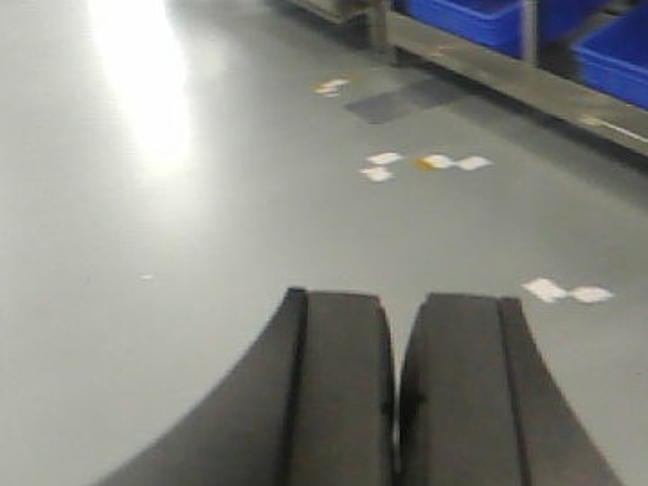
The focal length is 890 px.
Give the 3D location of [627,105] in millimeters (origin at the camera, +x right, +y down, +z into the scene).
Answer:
(645, -292, 1847)

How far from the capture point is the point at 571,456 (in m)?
0.089

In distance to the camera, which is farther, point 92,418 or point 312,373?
point 92,418

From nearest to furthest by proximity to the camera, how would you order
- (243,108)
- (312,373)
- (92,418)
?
1. (312,373)
2. (92,418)
3. (243,108)

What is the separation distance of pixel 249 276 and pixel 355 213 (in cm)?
29.5

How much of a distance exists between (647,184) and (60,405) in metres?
1.249

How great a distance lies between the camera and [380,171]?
2064 mm

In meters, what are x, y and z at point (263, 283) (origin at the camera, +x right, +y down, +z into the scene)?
(-0.115, 0.077, 1.735)

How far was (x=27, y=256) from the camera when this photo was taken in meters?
1.893

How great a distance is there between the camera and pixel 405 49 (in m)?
2.517

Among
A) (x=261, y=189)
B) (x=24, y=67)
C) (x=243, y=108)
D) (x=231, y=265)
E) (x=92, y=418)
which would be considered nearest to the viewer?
(x=92, y=418)

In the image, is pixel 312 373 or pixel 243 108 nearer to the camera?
pixel 312 373

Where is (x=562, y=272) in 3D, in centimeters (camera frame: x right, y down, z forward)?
(44.8, 5.6, 166.1)

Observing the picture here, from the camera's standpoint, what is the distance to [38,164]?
2.239 m

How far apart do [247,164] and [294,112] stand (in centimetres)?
30.1

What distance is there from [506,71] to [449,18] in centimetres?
24.6

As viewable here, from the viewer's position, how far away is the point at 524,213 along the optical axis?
1.847 meters

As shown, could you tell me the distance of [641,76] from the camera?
5.816 feet

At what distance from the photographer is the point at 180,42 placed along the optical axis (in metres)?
2.911

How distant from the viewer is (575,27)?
2.183m

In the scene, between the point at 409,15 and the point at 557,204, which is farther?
the point at 409,15

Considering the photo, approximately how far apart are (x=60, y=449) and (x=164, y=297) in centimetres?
38.0

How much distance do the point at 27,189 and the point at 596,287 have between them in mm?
1313
